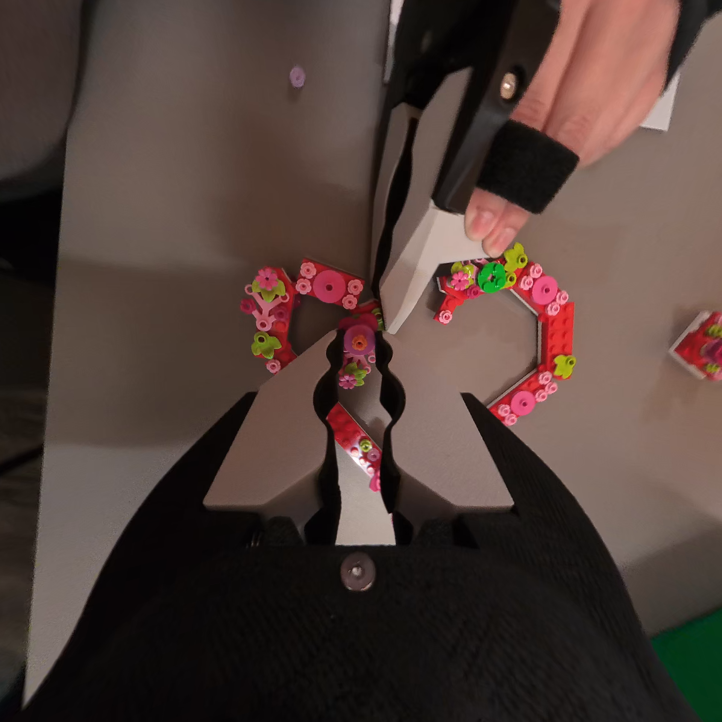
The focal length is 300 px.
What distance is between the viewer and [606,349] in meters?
0.200

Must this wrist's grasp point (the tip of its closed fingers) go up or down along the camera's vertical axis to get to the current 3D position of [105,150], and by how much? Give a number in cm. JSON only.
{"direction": "up", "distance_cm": 9.7}

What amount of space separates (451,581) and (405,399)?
5.0cm

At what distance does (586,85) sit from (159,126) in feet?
0.636

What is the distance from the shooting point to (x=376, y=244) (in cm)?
15.4

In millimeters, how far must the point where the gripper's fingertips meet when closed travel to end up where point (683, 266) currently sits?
217

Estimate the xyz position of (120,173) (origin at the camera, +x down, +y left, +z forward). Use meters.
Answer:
(-0.100, 0.128, 0.161)

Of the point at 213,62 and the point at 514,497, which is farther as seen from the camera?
the point at 213,62

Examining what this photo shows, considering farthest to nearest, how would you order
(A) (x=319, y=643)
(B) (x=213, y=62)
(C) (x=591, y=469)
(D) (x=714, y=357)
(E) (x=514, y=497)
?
1. (C) (x=591, y=469)
2. (D) (x=714, y=357)
3. (B) (x=213, y=62)
4. (E) (x=514, y=497)
5. (A) (x=319, y=643)

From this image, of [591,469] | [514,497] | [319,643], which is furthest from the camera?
[591,469]

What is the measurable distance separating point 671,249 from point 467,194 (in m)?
0.178

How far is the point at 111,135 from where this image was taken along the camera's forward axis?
158 millimetres

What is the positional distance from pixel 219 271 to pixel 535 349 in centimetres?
20.0

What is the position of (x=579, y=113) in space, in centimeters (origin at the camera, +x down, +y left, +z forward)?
(-8.8, -7.7, 10.7)

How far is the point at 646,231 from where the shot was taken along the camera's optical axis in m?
0.190

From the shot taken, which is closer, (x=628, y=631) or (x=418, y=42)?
(x=628, y=631)

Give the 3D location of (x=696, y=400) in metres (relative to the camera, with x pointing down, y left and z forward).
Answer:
(0.028, -0.234, 0.211)

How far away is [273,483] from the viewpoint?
68 millimetres

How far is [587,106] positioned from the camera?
10.7 cm

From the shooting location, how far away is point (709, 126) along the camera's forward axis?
182mm

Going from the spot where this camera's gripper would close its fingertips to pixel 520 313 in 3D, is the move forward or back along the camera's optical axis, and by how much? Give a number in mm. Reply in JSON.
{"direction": "forward", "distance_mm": 38}

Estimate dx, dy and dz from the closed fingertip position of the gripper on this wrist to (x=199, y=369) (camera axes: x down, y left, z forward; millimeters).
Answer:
(19, 96, 27)

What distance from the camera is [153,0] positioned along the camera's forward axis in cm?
15.1

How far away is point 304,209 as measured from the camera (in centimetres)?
17.2

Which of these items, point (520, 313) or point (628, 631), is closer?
point (628, 631)

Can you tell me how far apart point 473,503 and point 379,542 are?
0.174 m

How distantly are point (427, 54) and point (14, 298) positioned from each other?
25.2 centimetres
